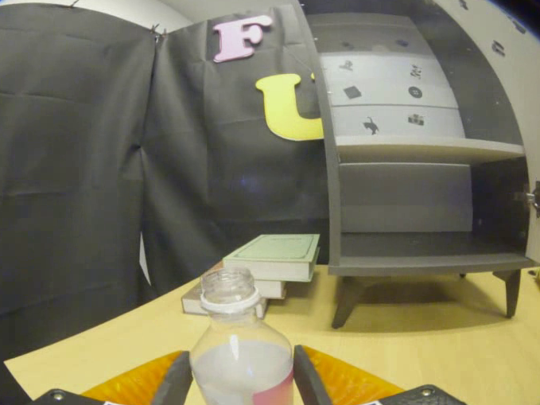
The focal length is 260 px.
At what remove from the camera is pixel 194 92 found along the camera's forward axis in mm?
969

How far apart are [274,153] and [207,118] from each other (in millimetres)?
328

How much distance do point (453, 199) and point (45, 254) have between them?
123.5 cm

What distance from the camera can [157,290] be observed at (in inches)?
41.65

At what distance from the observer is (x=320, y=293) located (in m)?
0.60

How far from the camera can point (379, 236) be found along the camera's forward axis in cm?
57.5

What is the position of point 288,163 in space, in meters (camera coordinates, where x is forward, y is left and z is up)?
(0.870, -0.065, 0.154)

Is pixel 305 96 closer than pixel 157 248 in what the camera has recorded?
Yes

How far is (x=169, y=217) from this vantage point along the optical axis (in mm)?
1011

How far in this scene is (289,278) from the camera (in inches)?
19.11

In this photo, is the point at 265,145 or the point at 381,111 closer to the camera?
the point at 381,111

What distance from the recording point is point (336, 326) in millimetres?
423

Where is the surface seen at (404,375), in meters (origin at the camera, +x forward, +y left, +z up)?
(0.249, -0.208, -0.273)

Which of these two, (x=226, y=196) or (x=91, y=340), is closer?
(x=91, y=340)

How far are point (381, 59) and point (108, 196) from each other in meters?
1.09

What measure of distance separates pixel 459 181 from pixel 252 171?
67.5 cm

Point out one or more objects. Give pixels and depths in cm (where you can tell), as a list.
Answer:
- clear plastic bottle (242,383)
- pale wooden worktop (451,344)
- dark cabinet (419,177): 57.1 cm

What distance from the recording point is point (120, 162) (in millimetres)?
907
